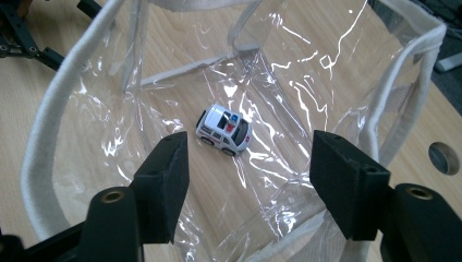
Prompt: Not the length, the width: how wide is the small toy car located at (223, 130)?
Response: 6.2 cm

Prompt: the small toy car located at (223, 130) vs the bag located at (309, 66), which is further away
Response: the bag

